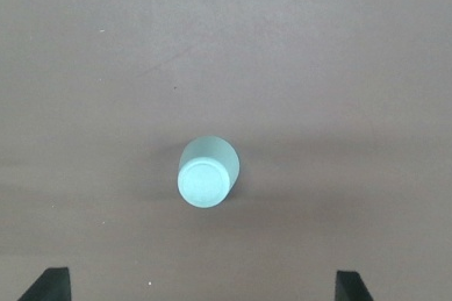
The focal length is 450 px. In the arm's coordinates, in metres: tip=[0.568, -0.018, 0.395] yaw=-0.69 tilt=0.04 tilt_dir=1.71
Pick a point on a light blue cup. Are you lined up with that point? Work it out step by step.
Light blue cup: pixel (209, 163)
Where the gripper would land: (234, 137)
Error right in the picture ≈ -0.024 m
Error up in the picture ≈ -0.016 m
Picture right, in the arm's axes = (cos(yaw), sin(yaw)) = (cos(-0.69), sin(-0.69)) = (0.771, -0.637)
Picture up, in the arm's axes = (-sin(yaw), cos(yaw)) = (0.637, 0.771)
Move = error right × picture right + error up × picture up = -0.024 × (0.771, -0.637) + (-0.016) × (0.637, 0.771) = (-0.029, 0.003) m
New position = tip + move = (0.568, -0.018) + (-0.029, 0.003) = (0.539, -0.015) m
Length of the move = √((-0.029)² + 0.003²) = 0.029 m
Lined up (within 0.02 m)? 0.029 ≥ 0.02, so no
